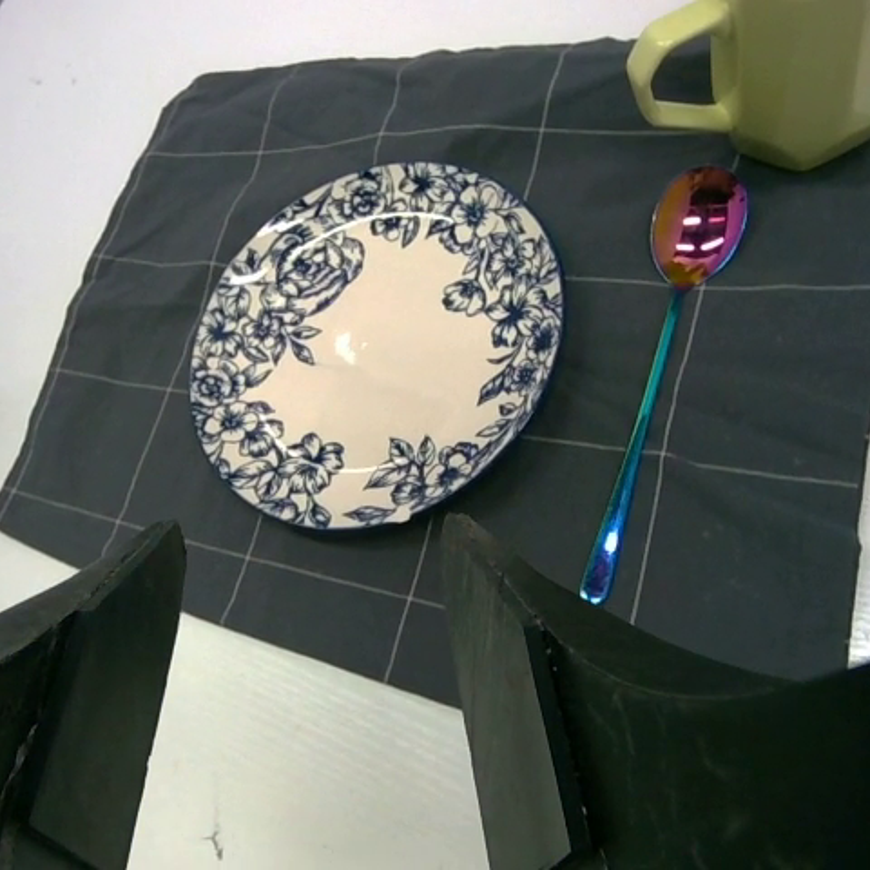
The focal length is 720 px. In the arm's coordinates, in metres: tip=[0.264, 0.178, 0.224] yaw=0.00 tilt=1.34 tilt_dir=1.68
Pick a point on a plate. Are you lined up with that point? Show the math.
Plate: pixel (379, 345)
Going straight down, the gripper lands at: (521, 660)
Gap right in the picture ≈ -0.055 m
Gap up in the picture ≈ 0.167 m
Picture right, in the arm's axes = (cos(yaw), sin(yaw)) = (cos(0.00), sin(0.00)) = (1.000, 0.000)
Picture up, in the arm's axes = (-sin(yaw), cos(yaw)) = (0.000, 1.000)
Move = gap right · picture right + gap up · picture up = -0.055 · (1.000, 0.000) + 0.167 · (0.000, 1.000) = (-0.055, 0.167) m
Target = tip + move = (0.264, 0.178) + (-0.055, 0.167) = (0.209, 0.345) m
Distance to move = √((-0.055)² + 0.167²) = 0.176 m
Lined up (within 0.02 m)? 0.176 ≥ 0.02, so no
